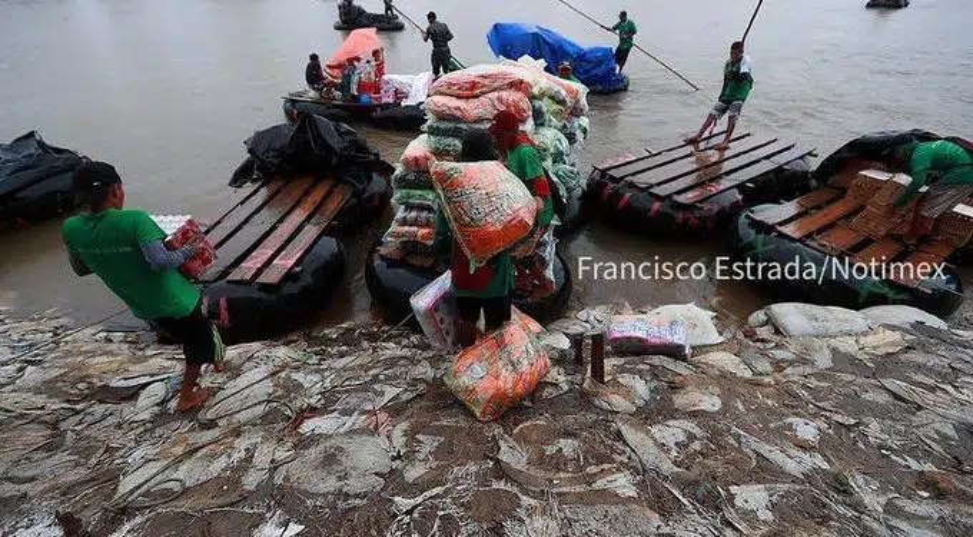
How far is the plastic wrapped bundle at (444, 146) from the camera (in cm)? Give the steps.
Edge pixels: (427, 143), (461, 143)
True span ≈ 28.4 cm
Apparent span = 461 - 427 = 34 px
Focal length ≈ 580 px
Depth = focal length × true span / apparent span = 580 × 28.4 / 34 = 484.5 cm
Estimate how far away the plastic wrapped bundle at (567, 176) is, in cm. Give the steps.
Edge pixels: (554, 163), (578, 187)
True span ≈ 33.7 cm
Apparent span = √((578 - 554)² + (187 - 163)²) = 34 px
Depth = focal length × true span / apparent span = 580 × 33.7 / 34 = 574.9 cm
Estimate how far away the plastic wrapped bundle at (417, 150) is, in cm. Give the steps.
Edge pixels: (422, 134), (422, 171)
True span ≈ 31.1 cm
Apparent span = 171 - 134 = 37 px
Depth = focal length × true span / apparent span = 580 × 31.1 / 37 = 487.5 cm
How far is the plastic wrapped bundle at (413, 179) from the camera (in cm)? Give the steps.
Edge pixels: (393, 178), (431, 180)
True span ≈ 32.7 cm
Apparent span = √((431 - 393)² + (180 - 178)²) = 38 px
Depth = focal length × true span / apparent span = 580 × 32.7 / 38 = 499.1 cm
